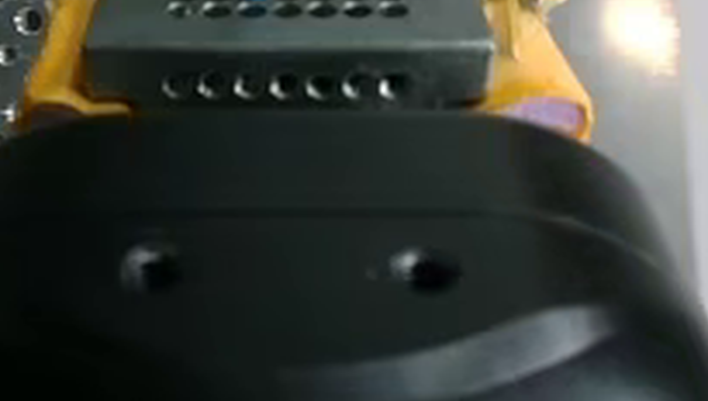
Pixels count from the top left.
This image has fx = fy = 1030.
Question: camera to pixel (412, 81) distance pls
In inches, please. A rough figure will do.
Answer: 5 inches

Question: which is nearer, pixel (661, 63) or the black connector at (281, 43)
Answer: The black connector at (281, 43)

Question: Is pixel (651, 160) nearer than 6 inches to the camera or not? Return a boolean.
Answer: False

Question: How much is the distance from pixel (126, 32) to pixel (661, 63), in inches? A rough figure will do.
Answer: 11 inches

Question: What distance separates pixel (126, 32) from the camera, in inches? A rough figure will do.
Answer: 5 inches

Question: What depth does the camera see pixel (367, 12) at, in inches? A rough figure will do.
Answer: 5 inches

Question: Please report the distance between the lens and pixel (302, 95). In inches, please. A rough figure will do.
Answer: 5 inches

Question: For this image, is pixel (357, 22) less than 7 inches away from the camera? Return a boolean.
Answer: True

